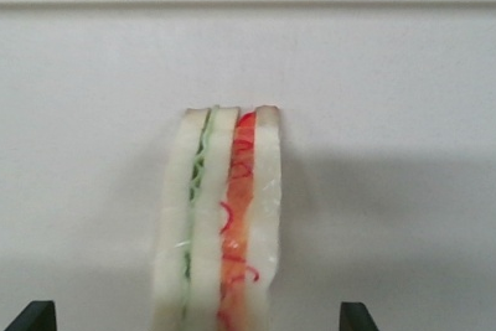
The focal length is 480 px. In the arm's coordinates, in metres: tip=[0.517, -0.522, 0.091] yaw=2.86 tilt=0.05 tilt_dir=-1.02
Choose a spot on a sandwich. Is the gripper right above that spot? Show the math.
Sandwich: at (222, 248)
Going straight down, the gripper lands at: (205, 293)
Error right in the picture: about 0.006 m
Error up in the picture: about 0.012 m
Picture right, in the arm's axes = (cos(yaw), sin(yaw)) = (cos(2.86), sin(2.86)) = (-0.961, 0.278)
Picture up, in the arm's axes = (-sin(yaw), cos(yaw)) = (-0.278, -0.961)
Move = error right * picture right + error up * picture up = 0.006 * (-0.961, 0.278) + 0.012 * (-0.278, -0.961) = (-0.009, -0.010) m
Target = tip + move = (0.517, -0.522) + (-0.009, -0.010) = (0.508, -0.532) m
Length of the move = sqrt((-0.009)^2 + (-0.010)^2) = 0.013 m
Lined up (within 0.02 m)? 0.013 < 0.02, so yes
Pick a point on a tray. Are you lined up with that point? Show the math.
Tray: at (433, 163)
Going straight down, the gripper lands at: (205, 293)
Error right in the picture: about 0.106 m
Error up in the picture: about 0.037 m
Picture right, in the arm's axes = (cos(yaw), sin(yaw)) = (cos(2.86), sin(2.86)) = (-0.961, 0.278)
Picture up, in the arm's axes = (-sin(yaw), cos(yaw)) = (-0.278, -0.961)
Move = error right * picture right + error up * picture up = 0.106 * (-0.961, 0.278) + 0.037 * (-0.278, -0.961) = (-0.112, -0.006) m
Target = tip + move = (0.517, -0.522) + (-0.112, -0.006) = (0.405, -0.528) m
Length of the move = sqrt((-0.112)^2 + (-0.006)^2) = 0.112 m
Lined up (within 0.02 m)? 0.112 >= 0.02, so no
